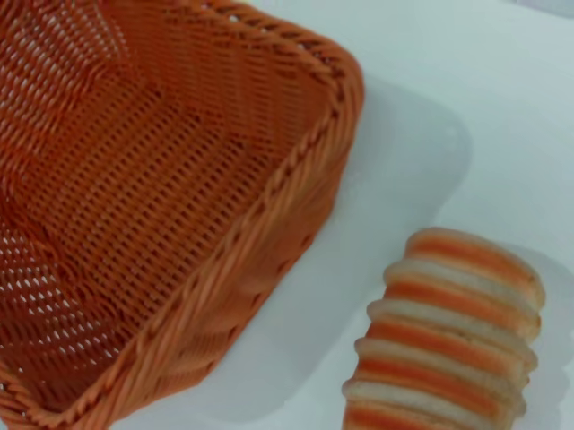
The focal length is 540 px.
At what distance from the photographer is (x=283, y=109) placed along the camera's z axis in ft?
0.904

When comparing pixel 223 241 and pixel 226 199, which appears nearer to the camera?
pixel 223 241

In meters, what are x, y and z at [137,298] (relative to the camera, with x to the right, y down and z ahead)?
(-0.088, 0.047, 0.309)

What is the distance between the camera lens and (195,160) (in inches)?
13.32

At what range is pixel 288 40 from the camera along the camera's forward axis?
23.7 centimetres

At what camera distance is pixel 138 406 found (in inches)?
8.07

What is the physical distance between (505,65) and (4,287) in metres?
0.296

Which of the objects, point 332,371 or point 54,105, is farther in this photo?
point 54,105

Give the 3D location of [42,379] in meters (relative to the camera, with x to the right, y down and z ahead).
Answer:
(-0.107, 0.070, 0.233)

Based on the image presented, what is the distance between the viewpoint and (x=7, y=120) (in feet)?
1.228

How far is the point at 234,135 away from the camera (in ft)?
1.084

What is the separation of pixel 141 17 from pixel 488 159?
0.215 metres

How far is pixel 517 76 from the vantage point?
0.943 ft

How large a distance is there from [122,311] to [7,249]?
0.088 meters

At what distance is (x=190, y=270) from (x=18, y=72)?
192 millimetres

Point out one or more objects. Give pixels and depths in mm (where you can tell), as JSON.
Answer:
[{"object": "orange basket", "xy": [153, 188], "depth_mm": 338}, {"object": "long bread", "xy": [448, 336]}]

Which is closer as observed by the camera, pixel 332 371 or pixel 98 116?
pixel 332 371

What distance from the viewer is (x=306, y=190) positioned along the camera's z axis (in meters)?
0.199
